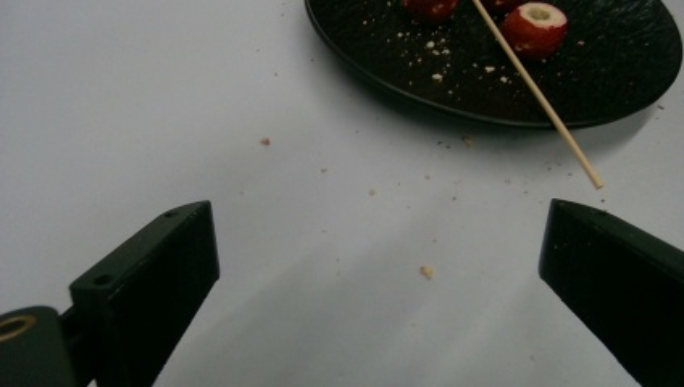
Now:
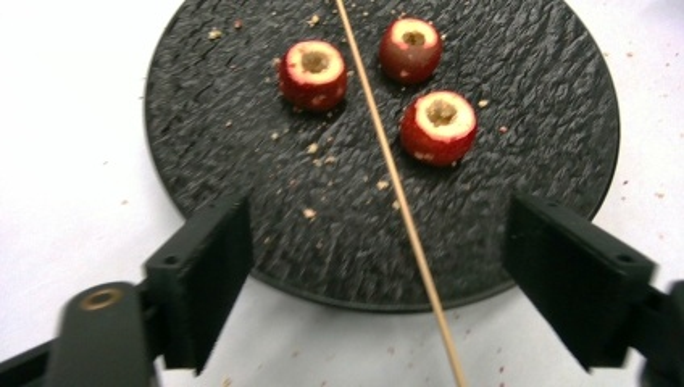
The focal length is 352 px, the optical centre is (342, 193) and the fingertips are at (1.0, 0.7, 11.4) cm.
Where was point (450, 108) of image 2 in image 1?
[546, 12]
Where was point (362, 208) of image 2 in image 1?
[476, 81]
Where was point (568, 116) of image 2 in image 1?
[635, 34]
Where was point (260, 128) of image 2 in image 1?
[389, 27]
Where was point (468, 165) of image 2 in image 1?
[556, 63]
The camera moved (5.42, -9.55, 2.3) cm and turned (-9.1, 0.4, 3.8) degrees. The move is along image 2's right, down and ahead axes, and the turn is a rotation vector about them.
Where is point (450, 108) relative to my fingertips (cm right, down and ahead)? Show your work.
Same point in image 1: (546, 12)
Lens distortion: small
Without the rotation = (546, 12) rotated by (9.1, -0.4, -3.8) degrees = (549, -80)
Disparity in y = -80 - 108 = -188 px
Pixels from centre = -80 - 193 = -273 px
Depth = (focal length * move down - pixels from centre * move ahead) / disparity = (352 * (-9.55) - (-273) * 2.3) / (-188) = (-3361.6 - (-627.9)) / (-188) = -2733.7 / (-188) = 14.5 cm
Right of the camera = (x - centre x) * depth / focal length = (450 - 342) * 14.5 / 352 = 4.4 cm
Down from the camera = (y - centre y) * depth / focal length = (108 - 193) * 14.5 / 352 = -3.5 cm
From the fingertips = (right, down, depth) - fingertips = (4.4, -3.5, 14.5) - (1.0, 0.7, 11.4) = (3.4, -4.2, 3.1) cm
Is that point where the fingertips would close? no
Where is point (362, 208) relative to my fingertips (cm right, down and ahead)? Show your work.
Same point in image 1: (476, 81)
Lens distortion: small
Without the rotation = (476, 81) rotated by (9.1, -0.4, -3.8) degrees = (472, 7)
Disparity in y = 7 - 208 = -201 px
Pixels from centre = 7 - 193 = -186 px
Depth = (focal length * move down - pixels from centre * move ahead) / disparity = (352 * (-9.55) - (-186) * 2.3) / (-201) = (-3361.6 - (-427.8)) / (-201) = -2933.8 / (-201) = 14.6 cm
Right of the camera = (x - centre x) * depth / focal length = (362 - 342) * 14.6 / 352 = 0.8 cm
Down from the camera = (y - centre y) * depth / focal length = (208 - 193) * 14.6 / 352 = 0.6 cm
From the fingertips = (right, down, depth) - fingertips = (0.8, 0.6, 14.6) - (1.0, 0.7, 11.4) = (-0.2, -0.1, 3.2) cm
Is that point where the fingertips would close? no
